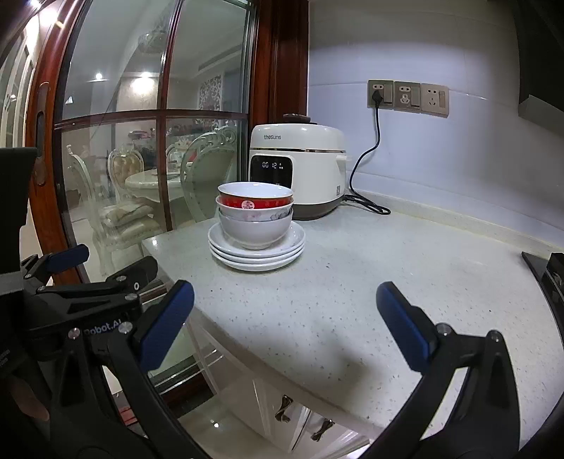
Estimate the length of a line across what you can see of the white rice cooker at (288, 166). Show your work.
Physical size ≈ 20.3 cm
Endpoints: (248, 165), (346, 168)
Size in pixels = √((346 - 248)² + (168 - 165)²) = 98 px
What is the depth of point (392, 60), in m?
0.394
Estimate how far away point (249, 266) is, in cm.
23.6
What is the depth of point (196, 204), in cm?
53.7
